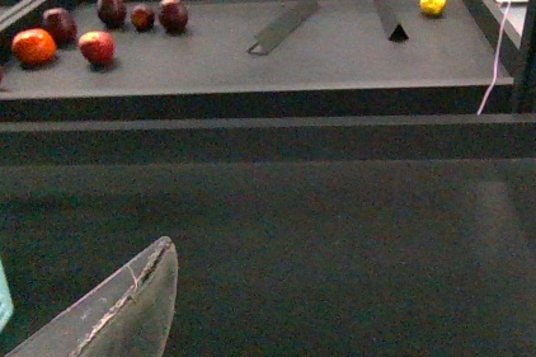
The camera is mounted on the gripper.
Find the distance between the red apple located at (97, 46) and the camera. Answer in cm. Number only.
113.9
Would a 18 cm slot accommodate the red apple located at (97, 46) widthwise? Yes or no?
yes
